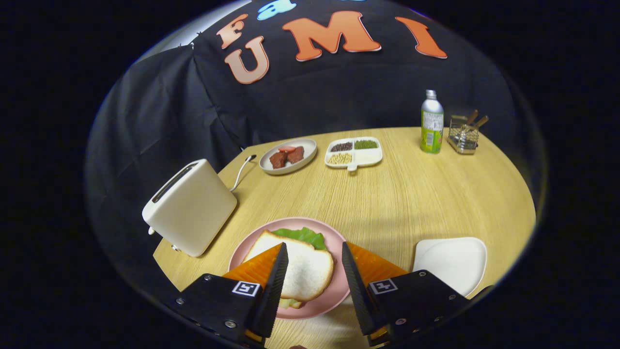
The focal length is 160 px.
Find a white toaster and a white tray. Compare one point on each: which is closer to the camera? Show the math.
White toaster: pixel (188, 210), depth ≈ 23.8 cm
White tray: pixel (364, 156), depth ≈ 39.6 cm
Comparison: 23.8 < 39.6
Answer: white toaster
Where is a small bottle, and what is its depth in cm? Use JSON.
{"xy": [431, 107], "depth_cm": 26.7}
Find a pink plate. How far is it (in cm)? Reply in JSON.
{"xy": [326, 298], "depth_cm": 14.5}
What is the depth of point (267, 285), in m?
0.072
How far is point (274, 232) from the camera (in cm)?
26.1
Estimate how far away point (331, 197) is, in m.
0.329
